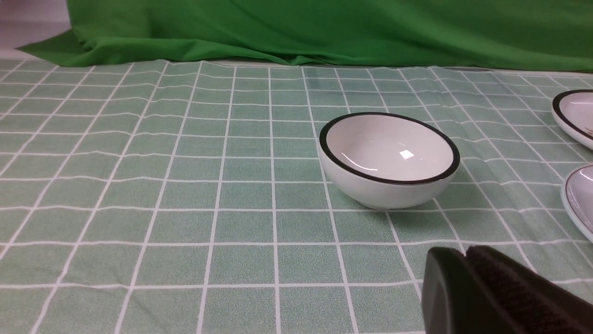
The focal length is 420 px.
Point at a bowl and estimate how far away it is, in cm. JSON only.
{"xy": [387, 157], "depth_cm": 38.2}
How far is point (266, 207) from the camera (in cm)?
35.1
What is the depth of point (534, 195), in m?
0.387
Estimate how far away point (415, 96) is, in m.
0.548
